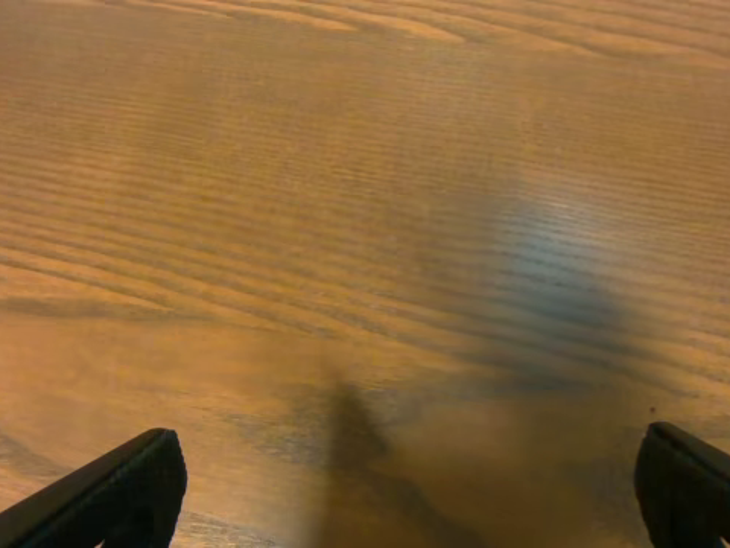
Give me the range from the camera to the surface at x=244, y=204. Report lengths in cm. 22.7 cm.
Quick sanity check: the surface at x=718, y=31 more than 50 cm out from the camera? No.
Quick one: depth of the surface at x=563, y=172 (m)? 0.219 m.
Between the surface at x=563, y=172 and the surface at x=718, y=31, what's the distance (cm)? 13.9 cm.
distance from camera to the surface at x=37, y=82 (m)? 0.277 m.
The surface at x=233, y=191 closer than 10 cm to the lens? No.
